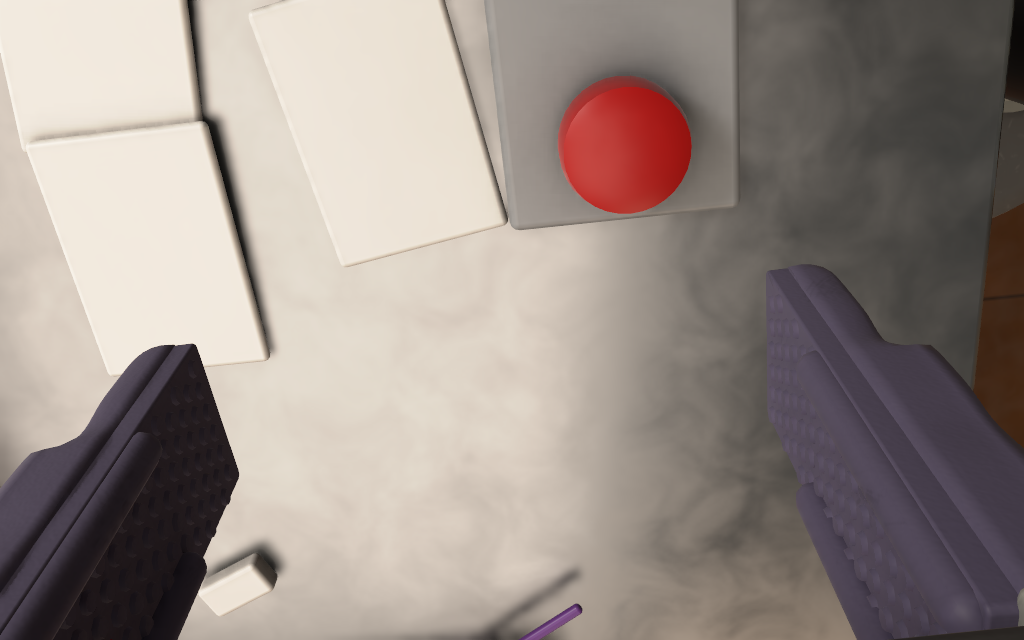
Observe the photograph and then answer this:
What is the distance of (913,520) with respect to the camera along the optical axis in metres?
0.089

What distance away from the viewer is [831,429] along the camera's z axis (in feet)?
0.353

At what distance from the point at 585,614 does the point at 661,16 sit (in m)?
0.435

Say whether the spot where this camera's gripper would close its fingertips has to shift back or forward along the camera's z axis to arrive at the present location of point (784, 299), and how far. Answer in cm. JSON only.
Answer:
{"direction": "back", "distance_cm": 1.9}

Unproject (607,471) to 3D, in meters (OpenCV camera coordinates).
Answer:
(0.067, 0.107, 0.628)

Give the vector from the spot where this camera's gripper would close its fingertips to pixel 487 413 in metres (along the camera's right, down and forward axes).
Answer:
(-0.013, 0.054, 0.457)

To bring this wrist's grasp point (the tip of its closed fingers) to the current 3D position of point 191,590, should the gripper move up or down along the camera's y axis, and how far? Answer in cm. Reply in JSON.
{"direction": "down", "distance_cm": 3.0}

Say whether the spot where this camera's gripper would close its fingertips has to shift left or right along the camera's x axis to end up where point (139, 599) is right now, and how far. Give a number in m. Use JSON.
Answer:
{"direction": "left", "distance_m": 0.046}

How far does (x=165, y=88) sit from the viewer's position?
514 mm

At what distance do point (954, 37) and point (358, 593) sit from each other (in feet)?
1.791

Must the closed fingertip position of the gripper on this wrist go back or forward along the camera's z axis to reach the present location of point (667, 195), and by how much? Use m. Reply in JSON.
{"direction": "forward", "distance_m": 0.343}

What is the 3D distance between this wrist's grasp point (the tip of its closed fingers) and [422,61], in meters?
0.393

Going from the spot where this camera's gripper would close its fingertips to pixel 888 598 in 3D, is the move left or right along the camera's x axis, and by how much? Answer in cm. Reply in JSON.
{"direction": "right", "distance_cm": 4.7}

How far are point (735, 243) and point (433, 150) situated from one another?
197mm

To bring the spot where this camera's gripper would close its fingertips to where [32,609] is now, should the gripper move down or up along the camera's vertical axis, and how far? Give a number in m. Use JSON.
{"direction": "down", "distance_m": 0.021}

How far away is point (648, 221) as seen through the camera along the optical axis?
0.556 metres

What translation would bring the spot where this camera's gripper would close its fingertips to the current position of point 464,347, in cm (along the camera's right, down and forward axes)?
(-2.7, 0.8, 43.7)

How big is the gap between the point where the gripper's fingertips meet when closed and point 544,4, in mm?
382

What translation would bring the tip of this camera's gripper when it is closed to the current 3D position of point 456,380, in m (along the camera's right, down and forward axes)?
(-0.033, 0.031, 0.447)

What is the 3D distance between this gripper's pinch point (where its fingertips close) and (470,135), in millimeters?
393
